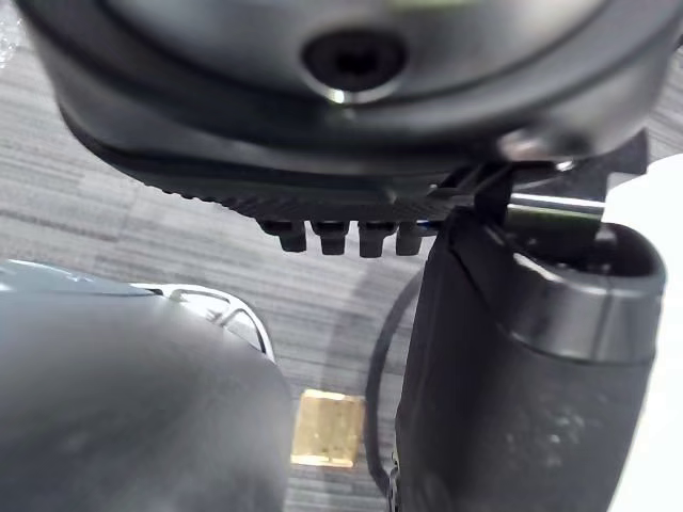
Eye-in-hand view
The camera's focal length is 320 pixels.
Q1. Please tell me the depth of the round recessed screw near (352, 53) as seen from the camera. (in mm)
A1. The camera is 40 millimeters from the round recessed screw near (352, 53).

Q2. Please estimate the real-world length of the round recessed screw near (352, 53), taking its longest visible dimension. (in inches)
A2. It measures roughly 0.5 inches.

